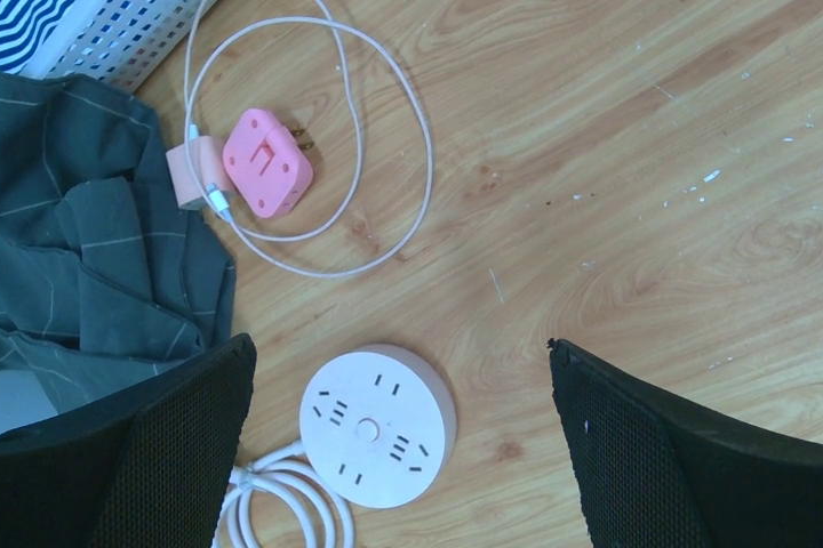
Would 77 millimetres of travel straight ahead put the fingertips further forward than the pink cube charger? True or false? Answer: false
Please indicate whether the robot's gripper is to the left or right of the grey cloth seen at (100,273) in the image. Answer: right
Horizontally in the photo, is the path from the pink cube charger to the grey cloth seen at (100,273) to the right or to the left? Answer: left
